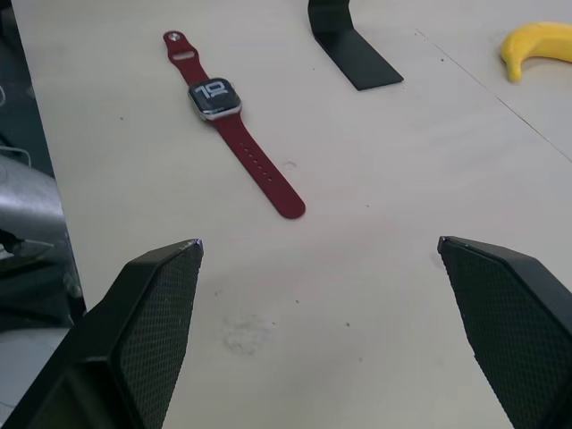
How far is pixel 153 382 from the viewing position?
0.220ft

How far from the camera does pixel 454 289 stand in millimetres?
98

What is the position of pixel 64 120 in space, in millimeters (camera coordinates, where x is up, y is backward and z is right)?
(69, -258, -166)

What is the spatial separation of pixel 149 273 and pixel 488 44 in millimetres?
476

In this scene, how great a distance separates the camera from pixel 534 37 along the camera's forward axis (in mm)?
395

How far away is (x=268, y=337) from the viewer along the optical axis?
18.7cm

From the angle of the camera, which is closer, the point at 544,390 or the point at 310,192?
the point at 544,390

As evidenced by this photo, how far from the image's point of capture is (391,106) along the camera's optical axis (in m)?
0.32

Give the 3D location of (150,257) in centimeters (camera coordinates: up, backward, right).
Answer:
(-1.0, -8.1, -3.2)

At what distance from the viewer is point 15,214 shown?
0.40 metres

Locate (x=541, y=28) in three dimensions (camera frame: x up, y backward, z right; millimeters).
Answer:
(211, -397, 288)

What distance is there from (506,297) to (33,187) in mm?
502

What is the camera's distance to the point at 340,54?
1.166 ft

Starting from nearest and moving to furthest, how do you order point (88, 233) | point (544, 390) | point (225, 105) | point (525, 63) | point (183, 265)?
1. point (544, 390)
2. point (183, 265)
3. point (88, 233)
4. point (225, 105)
5. point (525, 63)

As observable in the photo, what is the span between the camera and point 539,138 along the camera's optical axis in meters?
0.32

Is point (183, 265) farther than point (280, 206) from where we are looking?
No

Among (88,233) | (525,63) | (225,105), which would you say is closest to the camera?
(88,233)

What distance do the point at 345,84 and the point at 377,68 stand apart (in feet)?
0.15

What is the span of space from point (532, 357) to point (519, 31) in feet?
1.51

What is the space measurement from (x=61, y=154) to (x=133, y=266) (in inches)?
8.42

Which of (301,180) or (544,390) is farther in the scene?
(301,180)

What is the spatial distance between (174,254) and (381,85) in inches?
12.11

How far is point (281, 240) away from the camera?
0.745 feet
